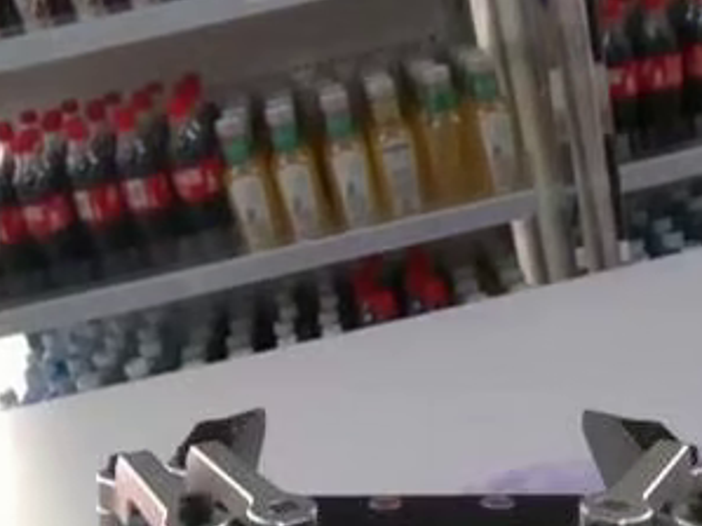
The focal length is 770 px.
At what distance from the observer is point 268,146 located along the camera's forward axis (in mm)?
1113

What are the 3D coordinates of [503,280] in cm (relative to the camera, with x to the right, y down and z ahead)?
(24.2, 2.7, 121.6)

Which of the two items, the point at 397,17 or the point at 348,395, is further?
the point at 397,17

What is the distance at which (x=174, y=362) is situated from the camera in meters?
1.223

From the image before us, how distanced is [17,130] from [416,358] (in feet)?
2.897

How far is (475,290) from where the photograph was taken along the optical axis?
121.7cm

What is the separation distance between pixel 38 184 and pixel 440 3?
756 mm

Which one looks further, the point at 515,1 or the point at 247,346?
the point at 247,346

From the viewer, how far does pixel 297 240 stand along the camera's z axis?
112.5 centimetres

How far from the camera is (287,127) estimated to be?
1.081 meters

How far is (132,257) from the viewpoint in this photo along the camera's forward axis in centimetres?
112.5

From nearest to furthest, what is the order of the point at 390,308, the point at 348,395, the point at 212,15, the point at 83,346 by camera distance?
the point at 348,395 → the point at 212,15 → the point at 390,308 → the point at 83,346

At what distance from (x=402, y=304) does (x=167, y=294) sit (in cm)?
35.5

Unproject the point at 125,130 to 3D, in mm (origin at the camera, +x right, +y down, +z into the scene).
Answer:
(-312, -184, 1076)

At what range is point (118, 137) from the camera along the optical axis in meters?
1.075

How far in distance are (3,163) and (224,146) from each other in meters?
0.309

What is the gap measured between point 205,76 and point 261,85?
134 millimetres

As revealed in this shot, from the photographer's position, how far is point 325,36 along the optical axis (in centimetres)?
136.6

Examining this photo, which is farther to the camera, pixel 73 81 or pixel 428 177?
pixel 73 81

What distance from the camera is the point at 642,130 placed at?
3.654 feet

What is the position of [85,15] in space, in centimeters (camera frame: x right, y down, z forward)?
(-35.8, -33.4, 104.2)

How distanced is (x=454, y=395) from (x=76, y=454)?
0.248 m

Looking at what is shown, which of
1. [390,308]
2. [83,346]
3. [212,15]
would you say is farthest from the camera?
[83,346]
